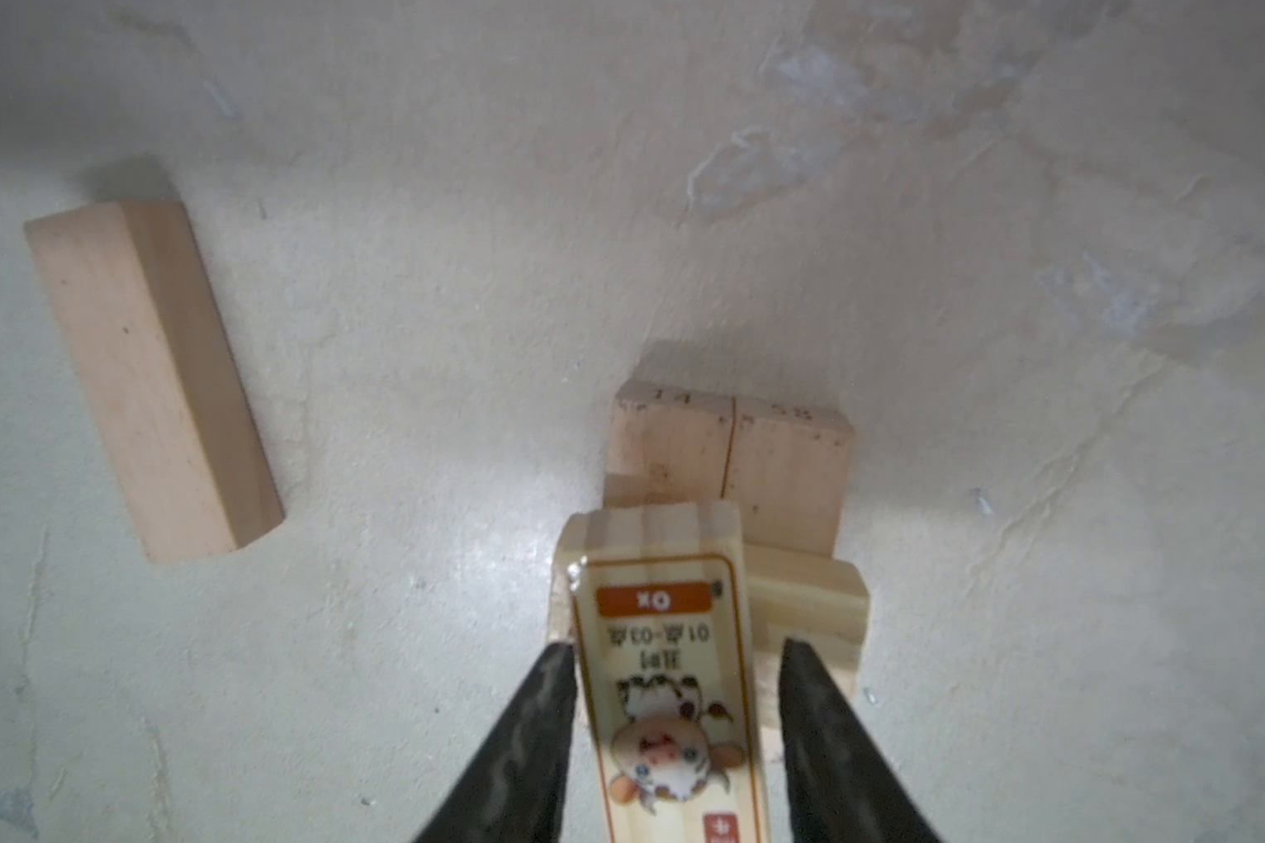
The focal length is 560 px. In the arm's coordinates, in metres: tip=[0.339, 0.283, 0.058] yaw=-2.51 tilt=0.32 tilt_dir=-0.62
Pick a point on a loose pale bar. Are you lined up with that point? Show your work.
Loose pale bar: at (152, 381)
Going straight down, the gripper lands at: (673, 684)
Gap right in the image ≈ -0.116 m
Gap up in the image ≈ 0.043 m
Image right, in the arm's axes = (cos(yaw), sin(yaw)) = (cos(-2.51), sin(-2.51)) = (-0.807, -0.590)
Image up, in the arm's axes = (-sin(yaw), cos(yaw)) = (0.590, -0.807)
Move = gap right × image right + gap up × image up = -0.116 × (-0.807, -0.590) + 0.043 × (0.590, -0.807) = (0.119, 0.034) m
Target = tip + move = (0.339, 0.283) + (0.119, 0.034) = (0.458, 0.317) m
Length of the move = √(0.119² + 0.034²) = 0.124 m
Lined up (within 0.02 m)? 0.124 ≥ 0.02, so no
